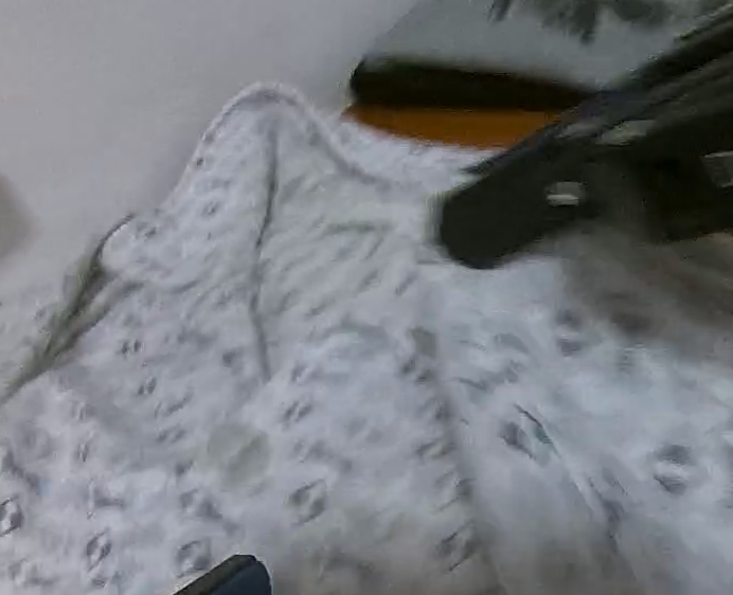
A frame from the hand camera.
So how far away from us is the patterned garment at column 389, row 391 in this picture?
21.8 centimetres
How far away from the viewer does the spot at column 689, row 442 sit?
16.6 centimetres
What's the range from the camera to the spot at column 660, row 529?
15.0 centimetres
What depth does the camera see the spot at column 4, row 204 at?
32.8 centimetres
